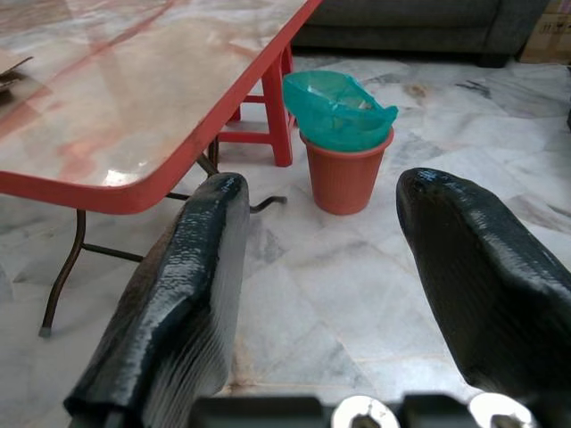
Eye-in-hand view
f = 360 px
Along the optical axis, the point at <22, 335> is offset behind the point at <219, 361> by 0.82m.
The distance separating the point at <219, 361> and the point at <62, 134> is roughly 0.19m.
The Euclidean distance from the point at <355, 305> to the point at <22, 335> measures 0.82m.
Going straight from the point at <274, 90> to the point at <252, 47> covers 0.86m.
